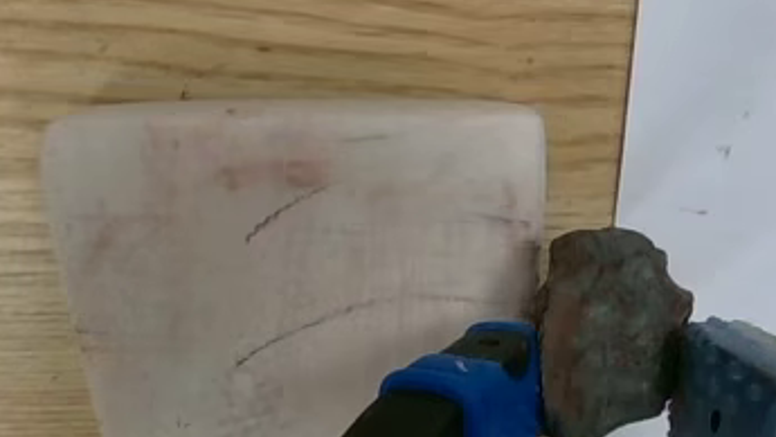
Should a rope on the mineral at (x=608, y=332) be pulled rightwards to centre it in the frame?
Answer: No.
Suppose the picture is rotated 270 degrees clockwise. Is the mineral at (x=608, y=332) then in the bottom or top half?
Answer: Top.
